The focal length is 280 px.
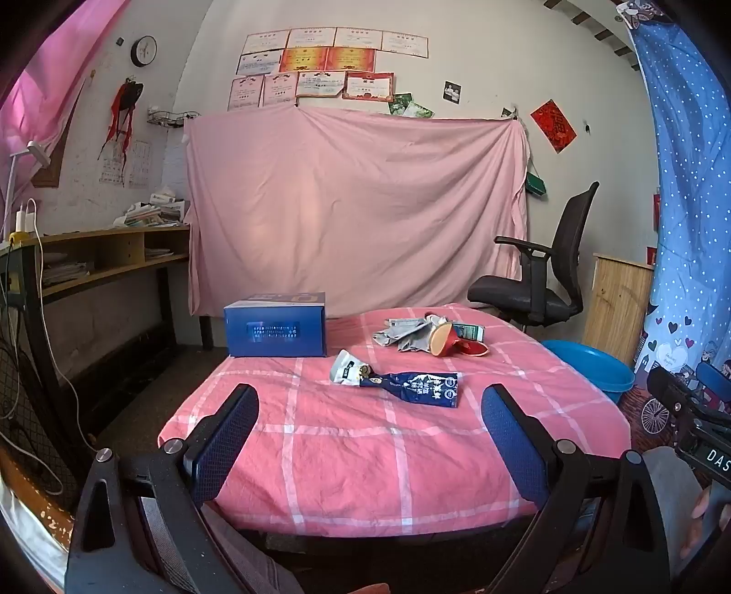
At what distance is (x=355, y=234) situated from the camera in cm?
136.6

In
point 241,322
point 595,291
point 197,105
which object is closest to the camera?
point 241,322

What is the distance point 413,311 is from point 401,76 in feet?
4.676

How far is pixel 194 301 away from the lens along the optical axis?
1183 mm

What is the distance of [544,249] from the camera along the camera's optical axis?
30.64 inches

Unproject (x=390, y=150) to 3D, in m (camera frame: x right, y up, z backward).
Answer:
(0.115, 0.805, -1.268)

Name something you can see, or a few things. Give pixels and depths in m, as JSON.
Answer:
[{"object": "blue box", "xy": [277, 327], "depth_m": 0.370}, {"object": "pink checked cloth", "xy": [366, 439], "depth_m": 0.243}, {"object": "small carton", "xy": [468, 331], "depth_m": 0.445}, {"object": "red cup", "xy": [441, 341], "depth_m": 0.379}, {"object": "blue plastic basin", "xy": [590, 366], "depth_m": 0.550}]

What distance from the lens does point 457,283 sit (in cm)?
144.3

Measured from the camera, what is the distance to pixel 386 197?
1329 mm

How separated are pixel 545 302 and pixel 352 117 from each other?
1.251 meters

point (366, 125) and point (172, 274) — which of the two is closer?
point (366, 125)

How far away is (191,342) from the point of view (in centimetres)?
147.4

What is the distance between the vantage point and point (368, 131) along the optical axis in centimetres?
123.6

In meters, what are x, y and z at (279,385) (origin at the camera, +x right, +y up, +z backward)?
(-0.101, -0.088, -0.301)

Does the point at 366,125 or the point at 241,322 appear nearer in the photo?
the point at 241,322

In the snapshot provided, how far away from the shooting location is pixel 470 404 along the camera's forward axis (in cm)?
29.8

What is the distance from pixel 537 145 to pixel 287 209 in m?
1.553

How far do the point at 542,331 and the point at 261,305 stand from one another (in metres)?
1.777
